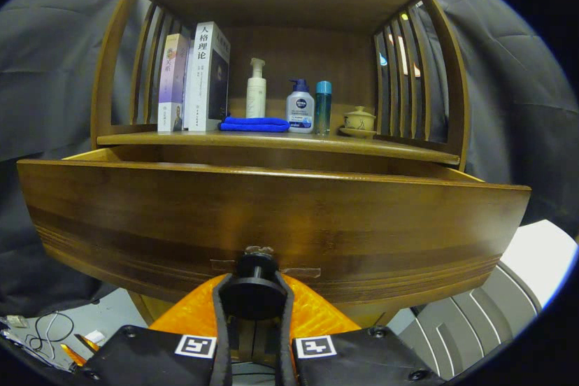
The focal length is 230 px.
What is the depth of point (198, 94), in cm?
36.9
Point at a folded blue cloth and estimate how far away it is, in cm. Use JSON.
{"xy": [254, 124], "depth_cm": 41.6}
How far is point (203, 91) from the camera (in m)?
0.367
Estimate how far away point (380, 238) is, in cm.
14.0
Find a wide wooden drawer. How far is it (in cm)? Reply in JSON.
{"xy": [141, 212], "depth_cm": 14.8}
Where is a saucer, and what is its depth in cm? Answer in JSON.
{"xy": [359, 132], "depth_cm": 46.2}
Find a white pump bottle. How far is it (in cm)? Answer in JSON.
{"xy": [257, 91], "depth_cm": 45.1}
